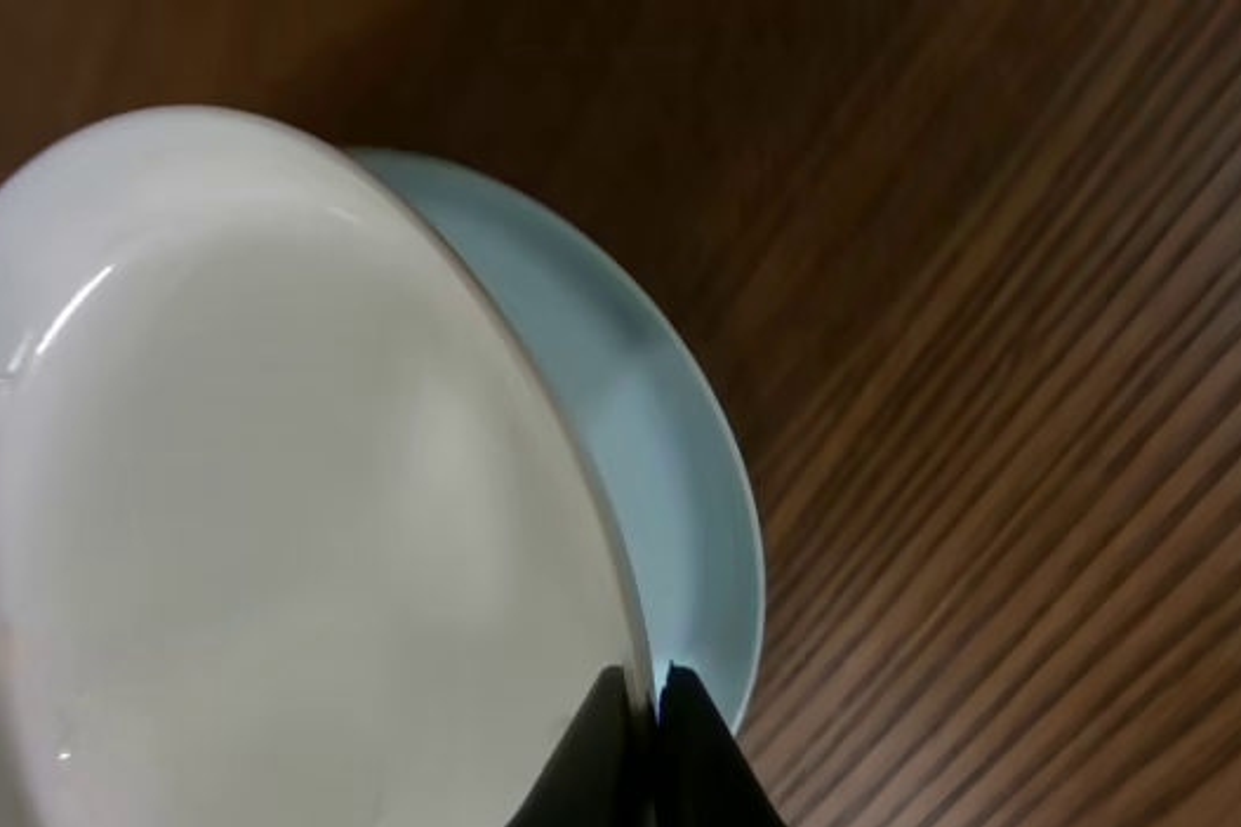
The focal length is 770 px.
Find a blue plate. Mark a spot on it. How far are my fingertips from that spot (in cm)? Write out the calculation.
Where the fingertips would meet: pixel (646, 702), depth ≈ 9.5 cm
Blue plate: pixel (604, 345), depth ≈ 17.3 cm
Ahead = object depth − fingertip depth = 17.3 − 9.5 = 7.8 cm
Right of the fingertips ≈ -1.0 cm
Down from the fingertips ≈ -5.2 cm
Total distance = √(ahead² + right² + down²) = √(7.8² + (-1.0)² + (-5.2)²) = 9.4 cm
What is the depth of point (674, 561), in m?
0.178
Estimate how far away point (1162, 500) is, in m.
0.151
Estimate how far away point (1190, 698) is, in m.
0.157
